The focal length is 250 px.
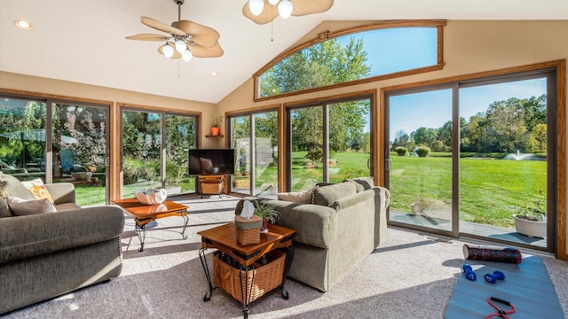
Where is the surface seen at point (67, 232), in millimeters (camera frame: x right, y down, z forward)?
(-1687, 569, 1972)

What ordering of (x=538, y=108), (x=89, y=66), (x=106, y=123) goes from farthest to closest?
(x=106, y=123) > (x=89, y=66) > (x=538, y=108)

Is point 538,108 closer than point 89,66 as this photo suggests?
Yes

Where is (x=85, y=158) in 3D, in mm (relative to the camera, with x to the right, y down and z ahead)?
(-3831, -26, 4898)

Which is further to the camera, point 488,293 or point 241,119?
point 241,119

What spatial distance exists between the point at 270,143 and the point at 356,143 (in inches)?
81.3

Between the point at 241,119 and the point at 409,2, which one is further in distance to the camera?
the point at 241,119

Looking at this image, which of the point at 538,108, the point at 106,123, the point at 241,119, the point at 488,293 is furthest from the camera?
the point at 241,119

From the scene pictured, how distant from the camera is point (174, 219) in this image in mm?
4391

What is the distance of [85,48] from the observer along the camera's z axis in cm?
393

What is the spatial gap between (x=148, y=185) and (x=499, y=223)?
20.9 ft

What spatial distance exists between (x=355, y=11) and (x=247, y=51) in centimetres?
214

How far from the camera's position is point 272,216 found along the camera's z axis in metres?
2.30

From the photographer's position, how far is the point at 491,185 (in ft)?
10.8

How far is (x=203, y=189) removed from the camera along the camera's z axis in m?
6.11

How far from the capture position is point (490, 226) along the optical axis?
333 cm

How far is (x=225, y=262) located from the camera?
6.66 feet

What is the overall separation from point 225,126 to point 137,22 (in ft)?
10.7

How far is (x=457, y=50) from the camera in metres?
3.39

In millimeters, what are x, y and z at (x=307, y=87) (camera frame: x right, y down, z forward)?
(463, -1424, 4992)

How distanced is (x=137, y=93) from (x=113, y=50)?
147 cm

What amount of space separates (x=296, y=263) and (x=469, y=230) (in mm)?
2657

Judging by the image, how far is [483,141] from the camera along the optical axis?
3.32 meters
